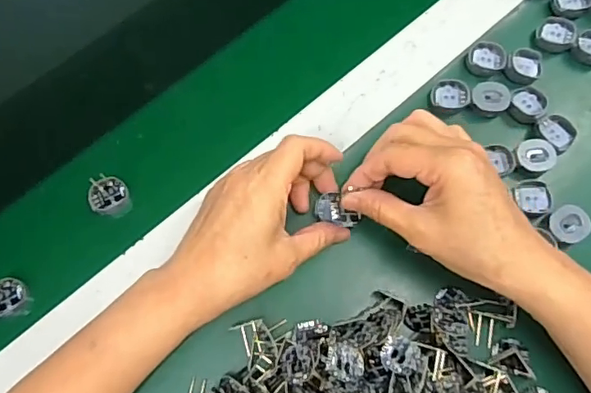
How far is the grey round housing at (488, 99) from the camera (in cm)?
40.0
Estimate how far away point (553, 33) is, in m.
0.42
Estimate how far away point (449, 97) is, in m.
0.40
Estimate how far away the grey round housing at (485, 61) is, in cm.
41.7
